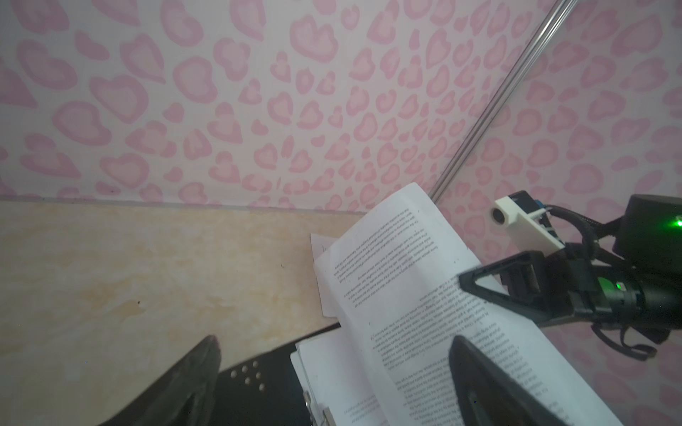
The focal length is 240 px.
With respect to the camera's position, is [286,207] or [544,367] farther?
[286,207]

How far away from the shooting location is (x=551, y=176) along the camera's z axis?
63.9cm

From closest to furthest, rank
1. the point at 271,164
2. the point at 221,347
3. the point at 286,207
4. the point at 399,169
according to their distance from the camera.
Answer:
the point at 221,347, the point at 271,164, the point at 286,207, the point at 399,169

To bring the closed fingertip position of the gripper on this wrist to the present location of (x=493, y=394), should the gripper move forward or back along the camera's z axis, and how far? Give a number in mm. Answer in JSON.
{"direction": "back", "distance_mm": 26}

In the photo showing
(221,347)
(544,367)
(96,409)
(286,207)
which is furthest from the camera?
(286,207)

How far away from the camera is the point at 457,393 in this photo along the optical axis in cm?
8.8

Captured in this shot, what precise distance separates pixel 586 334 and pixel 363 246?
0.659 m

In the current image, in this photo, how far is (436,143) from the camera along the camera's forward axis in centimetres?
76.8

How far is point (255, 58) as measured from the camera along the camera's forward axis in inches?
17.53

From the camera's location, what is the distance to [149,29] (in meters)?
0.368

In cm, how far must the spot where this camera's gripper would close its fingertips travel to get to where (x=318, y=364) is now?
32.8

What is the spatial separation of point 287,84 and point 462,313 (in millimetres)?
483

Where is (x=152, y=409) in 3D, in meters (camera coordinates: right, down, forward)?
(-0.047, 0.048, 0.062)

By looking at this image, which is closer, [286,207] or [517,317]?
[517,317]

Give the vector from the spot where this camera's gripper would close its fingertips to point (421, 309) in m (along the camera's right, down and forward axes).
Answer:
(0.104, 0.055, 0.186)

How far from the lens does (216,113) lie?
472mm

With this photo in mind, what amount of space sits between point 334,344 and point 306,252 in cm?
20.3

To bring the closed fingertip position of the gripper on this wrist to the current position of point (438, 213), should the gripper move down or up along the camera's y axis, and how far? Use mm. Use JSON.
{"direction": "up", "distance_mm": 50}

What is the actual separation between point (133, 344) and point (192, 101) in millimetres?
379

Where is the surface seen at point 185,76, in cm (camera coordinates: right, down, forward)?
(-25.9, -22.4, 41.9)

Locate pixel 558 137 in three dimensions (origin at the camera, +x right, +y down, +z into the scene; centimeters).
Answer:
(59.3, -18.5, 62.9)

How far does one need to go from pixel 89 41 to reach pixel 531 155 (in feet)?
3.214

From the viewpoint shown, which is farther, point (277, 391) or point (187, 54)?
point (187, 54)

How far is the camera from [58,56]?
34.6cm

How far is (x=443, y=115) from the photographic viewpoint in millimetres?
709

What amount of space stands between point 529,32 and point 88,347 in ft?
3.596

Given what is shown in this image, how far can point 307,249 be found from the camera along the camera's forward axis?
22.25 inches
